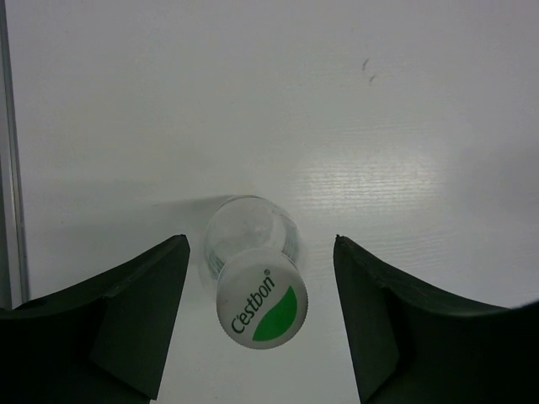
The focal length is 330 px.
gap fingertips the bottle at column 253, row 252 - 32 mm
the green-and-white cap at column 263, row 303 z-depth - 109 mm
